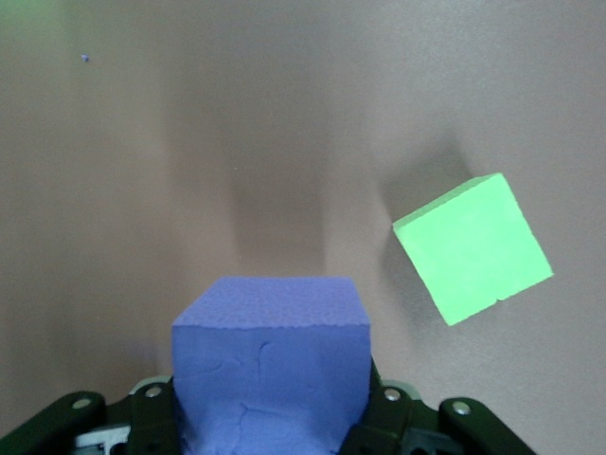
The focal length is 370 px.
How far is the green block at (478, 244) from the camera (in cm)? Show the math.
Actual size ≈ 5.9 cm
Opposite edges: (419, 275), (525, 220)
Apparent size = √((525 − 419)² + (275 − 220)²) = 119 px
Depth = focal length × actual size ÷ apparent size = 370 × 5.9 ÷ 119 = 18.3 cm
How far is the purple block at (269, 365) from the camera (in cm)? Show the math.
Actual size ≈ 5.8 cm
Opposite edges: (174, 365), (370, 365)
Apparent size = 370 − 174 = 196 px
Depth = focal length × actual size ÷ apparent size = 370 × 5.8 ÷ 196 = 10.9 cm
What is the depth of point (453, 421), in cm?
10.0
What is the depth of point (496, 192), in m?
0.185
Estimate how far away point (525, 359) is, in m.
0.245
